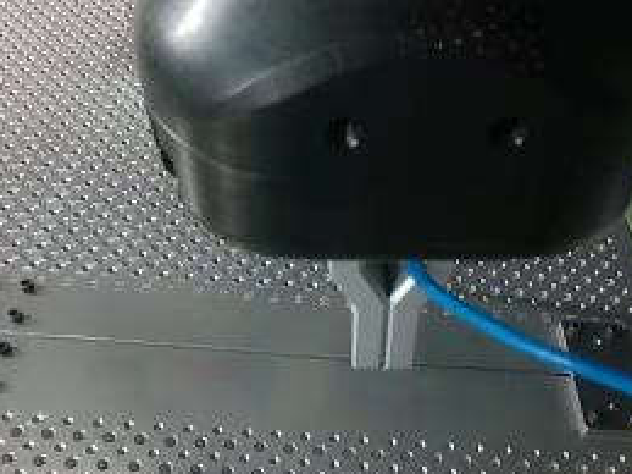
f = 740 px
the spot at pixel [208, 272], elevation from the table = 0 millimeters
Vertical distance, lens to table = 443 millimeters
